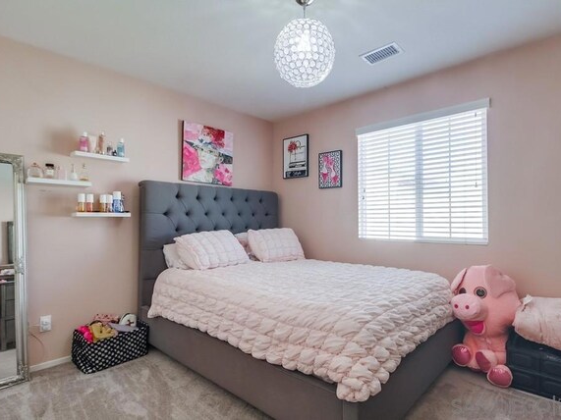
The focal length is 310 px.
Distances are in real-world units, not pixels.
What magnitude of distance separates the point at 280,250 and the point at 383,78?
1761 millimetres

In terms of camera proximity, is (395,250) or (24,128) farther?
(395,250)

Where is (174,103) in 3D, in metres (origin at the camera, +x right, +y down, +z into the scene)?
(-0.98, -0.98, 2.85)

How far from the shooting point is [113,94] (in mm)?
2499

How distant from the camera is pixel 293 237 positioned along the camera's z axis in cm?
310

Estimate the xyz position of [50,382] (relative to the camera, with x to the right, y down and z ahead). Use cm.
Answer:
(-145, 109, 198)

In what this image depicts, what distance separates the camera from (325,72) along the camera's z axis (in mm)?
1659

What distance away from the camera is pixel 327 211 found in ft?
10.3

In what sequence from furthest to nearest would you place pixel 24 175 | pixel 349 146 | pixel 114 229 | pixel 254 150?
pixel 254 150 > pixel 349 146 > pixel 114 229 > pixel 24 175

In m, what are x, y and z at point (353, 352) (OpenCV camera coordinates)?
(0.28, 0.56, 1.18)

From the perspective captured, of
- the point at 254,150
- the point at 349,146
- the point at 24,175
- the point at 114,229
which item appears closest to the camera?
the point at 24,175

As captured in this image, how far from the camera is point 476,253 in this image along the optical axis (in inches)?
88.1

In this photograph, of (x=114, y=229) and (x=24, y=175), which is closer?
(x=24, y=175)

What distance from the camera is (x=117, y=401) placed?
5.74 feet

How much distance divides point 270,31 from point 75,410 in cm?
247

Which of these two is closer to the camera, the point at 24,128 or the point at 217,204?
the point at 24,128

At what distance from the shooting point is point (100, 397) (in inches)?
70.5

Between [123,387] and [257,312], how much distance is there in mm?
1062

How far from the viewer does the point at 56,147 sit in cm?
224

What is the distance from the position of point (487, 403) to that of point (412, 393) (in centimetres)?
54

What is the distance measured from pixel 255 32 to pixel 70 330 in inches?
97.1

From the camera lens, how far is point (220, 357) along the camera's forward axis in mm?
1777

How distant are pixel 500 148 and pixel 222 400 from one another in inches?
97.0
